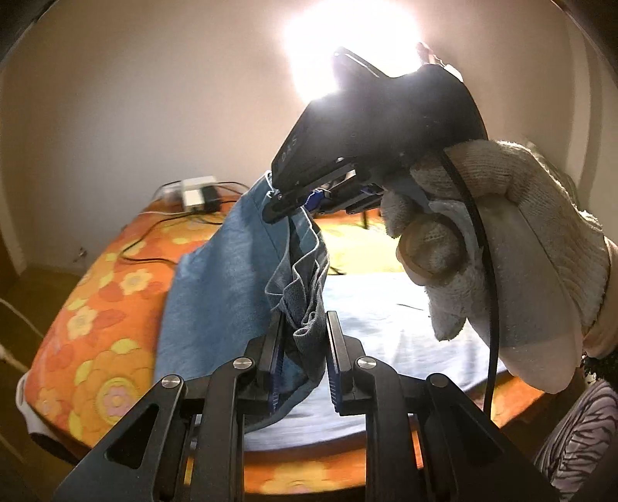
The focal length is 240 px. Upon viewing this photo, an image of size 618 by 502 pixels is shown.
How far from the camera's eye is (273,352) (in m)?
0.09

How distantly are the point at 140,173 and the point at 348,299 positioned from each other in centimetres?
64.8

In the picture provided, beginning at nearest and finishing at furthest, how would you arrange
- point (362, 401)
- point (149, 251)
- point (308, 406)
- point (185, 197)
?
point (362, 401) < point (308, 406) < point (149, 251) < point (185, 197)

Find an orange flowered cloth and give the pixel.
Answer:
[96, 309]

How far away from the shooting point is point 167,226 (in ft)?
1.48

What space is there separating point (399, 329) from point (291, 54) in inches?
24.75

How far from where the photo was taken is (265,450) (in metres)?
0.15

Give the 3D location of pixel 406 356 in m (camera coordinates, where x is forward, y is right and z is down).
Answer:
(0.246, 0.120, 0.123)

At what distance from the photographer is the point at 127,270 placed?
31.8 cm

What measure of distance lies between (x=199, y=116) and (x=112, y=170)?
1.035 ft

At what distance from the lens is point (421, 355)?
9.69 inches

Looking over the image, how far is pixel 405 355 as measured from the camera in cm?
24.7

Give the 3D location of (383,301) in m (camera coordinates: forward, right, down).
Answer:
(0.318, 0.109, 0.069)

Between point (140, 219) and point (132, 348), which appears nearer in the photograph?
point (132, 348)

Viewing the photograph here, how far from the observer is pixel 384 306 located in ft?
1.01

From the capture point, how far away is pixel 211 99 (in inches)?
18.54

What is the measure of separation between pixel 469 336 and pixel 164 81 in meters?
0.81

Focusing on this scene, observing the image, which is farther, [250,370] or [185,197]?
[185,197]
